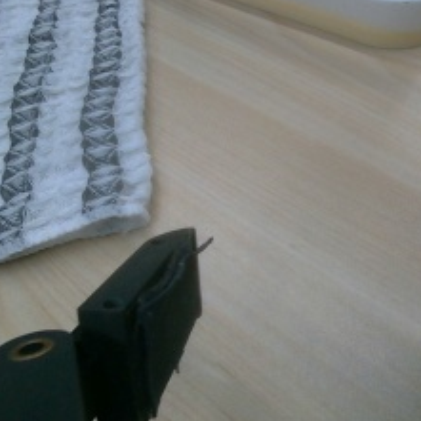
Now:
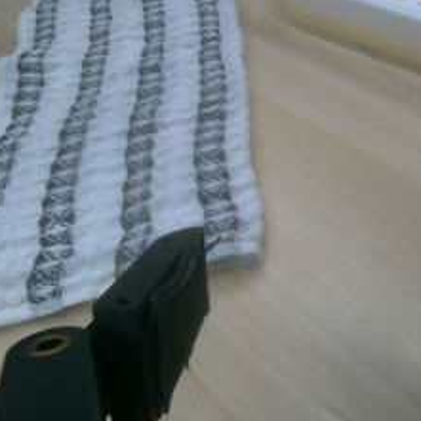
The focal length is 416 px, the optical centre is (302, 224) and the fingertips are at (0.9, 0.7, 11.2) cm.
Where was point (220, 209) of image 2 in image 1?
[105, 174]
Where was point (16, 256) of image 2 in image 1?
out of view
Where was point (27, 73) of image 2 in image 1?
out of view
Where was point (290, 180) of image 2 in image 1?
[184, 143]
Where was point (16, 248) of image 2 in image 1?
out of view
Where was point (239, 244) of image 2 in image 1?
[121, 206]
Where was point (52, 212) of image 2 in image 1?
out of view
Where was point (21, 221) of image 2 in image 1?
out of view
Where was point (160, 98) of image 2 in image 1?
[51, 66]
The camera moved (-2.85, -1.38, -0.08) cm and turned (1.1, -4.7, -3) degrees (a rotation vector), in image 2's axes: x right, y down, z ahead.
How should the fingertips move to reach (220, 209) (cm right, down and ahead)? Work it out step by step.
Match in image 1: (105, 174)
Lens distortion: small
With the camera's turn undone = (105, 174) rotated by (-1.1, 4.7, 3) degrees = (148, 175)
Disparity in x = 148 - 220 = -72 px
Pixels from centre = 148 - 302 = -154 px
Depth = (focal length * move right - pixels from centre * move ahead) / disparity = (416 * (-2.85) - (-154) * (-0.08)) / (-72) = (-1185.6 - 12.32) / (-72) = -1197.92 / (-72) = 16.6 cm
Right of the camera = (x - centre x) * depth / focal length = (220 - 302) * 16.6 / 416 = -3.3 cm
Down from the camera = (y - centre y) * depth / focal length = (209 - 224) * 16.6 / 416 = -0.6 cm
Offset = (right, down, depth) - fingertips = (-3.3, -0.6, 16.6) - (0.9, 0.7, 11.2) = (-4.2, -1.3, 5.4) cm
Between the fingers? no
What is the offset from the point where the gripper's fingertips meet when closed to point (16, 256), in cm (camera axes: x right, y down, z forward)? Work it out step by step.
Match in image 1: out of view, so can't triangulate
Depth ~ 16.0 cm
Right of the camera = (x - centre x) * depth / focal length = (16 - 302) * 16.0 / 416 = -11.0 cm
Down from the camera = (y - centre y) * depth / focal length = (256 - 224) * 16.0 / 416 = 1.2 cm
Offset = (right, down, depth) - fingertips = (-11.0, 1.2, 16.0) - (0.9, 0.7, 11.2) = (-11.9, 0.5, 4.8) cm
Between the fingers? no
